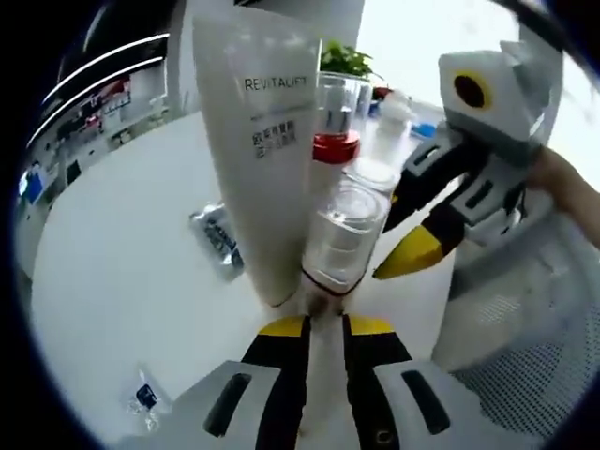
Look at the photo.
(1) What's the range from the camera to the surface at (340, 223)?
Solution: 75 mm.
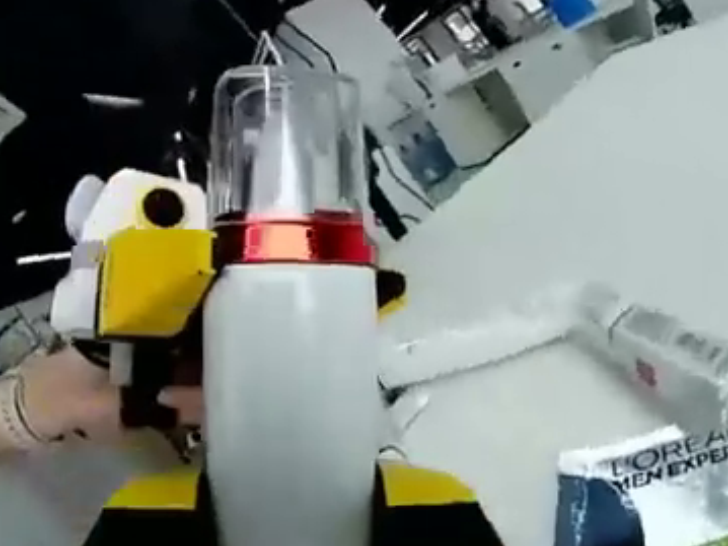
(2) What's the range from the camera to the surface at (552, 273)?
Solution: 316 mm.
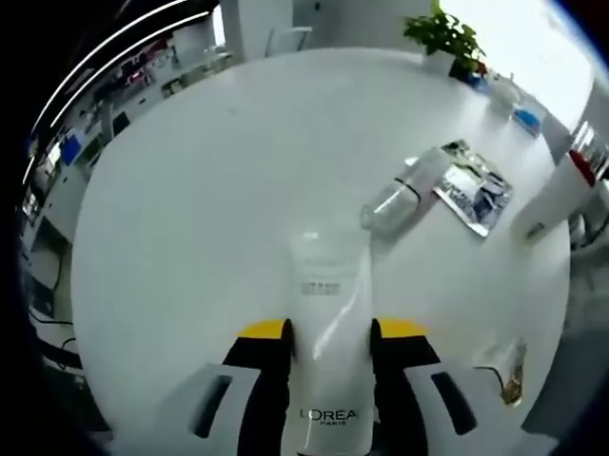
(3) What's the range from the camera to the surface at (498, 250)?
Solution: 149 mm.
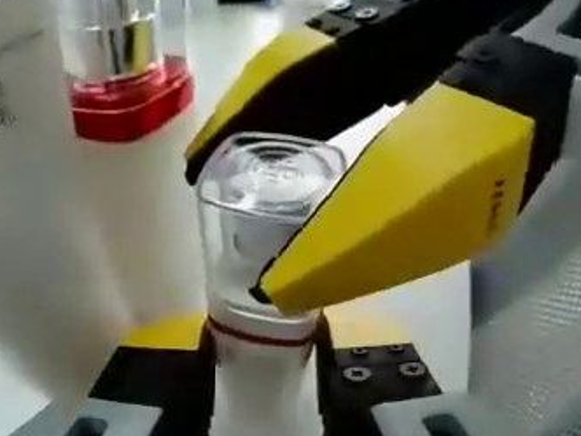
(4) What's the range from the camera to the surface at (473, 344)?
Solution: 173 mm.
